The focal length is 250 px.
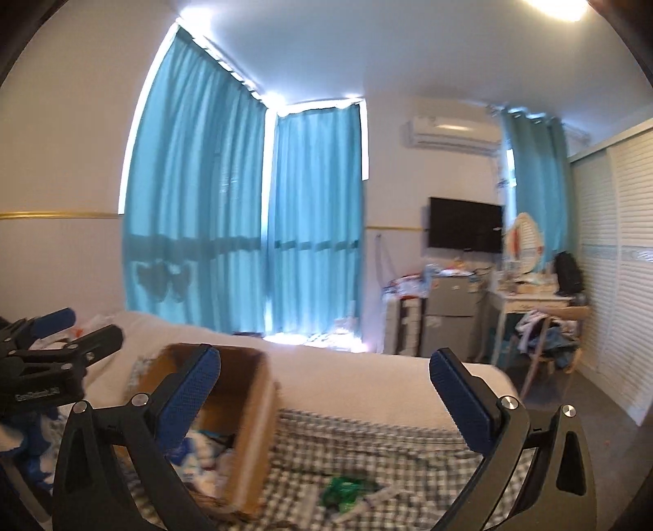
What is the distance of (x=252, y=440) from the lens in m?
0.281

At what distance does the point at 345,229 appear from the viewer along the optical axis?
226.3 centimetres

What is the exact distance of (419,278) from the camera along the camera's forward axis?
191.6cm

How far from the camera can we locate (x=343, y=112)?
6.973 ft

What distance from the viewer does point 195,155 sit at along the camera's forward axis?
1.288 meters

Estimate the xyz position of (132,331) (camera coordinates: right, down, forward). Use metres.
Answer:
(-0.641, 0.189, 0.639)

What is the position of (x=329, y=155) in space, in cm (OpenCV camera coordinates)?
(3.1, -112.3, 222.1)

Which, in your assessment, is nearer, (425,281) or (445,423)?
(445,423)

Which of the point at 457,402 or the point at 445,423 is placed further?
the point at 445,423

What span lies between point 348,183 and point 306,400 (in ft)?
6.800

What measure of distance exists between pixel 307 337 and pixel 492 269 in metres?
1.762

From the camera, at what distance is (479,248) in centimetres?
184.5

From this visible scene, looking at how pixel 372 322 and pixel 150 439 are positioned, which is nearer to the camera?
pixel 150 439

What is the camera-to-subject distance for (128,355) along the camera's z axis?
1.667 feet

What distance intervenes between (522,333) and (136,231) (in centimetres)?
233.3

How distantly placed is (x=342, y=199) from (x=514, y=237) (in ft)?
5.250

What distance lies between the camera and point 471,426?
6.5 cm

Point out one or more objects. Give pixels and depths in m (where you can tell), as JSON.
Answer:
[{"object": "box", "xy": [249, 429], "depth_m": 0.282}, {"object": "wrapper", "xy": [347, 492]}]
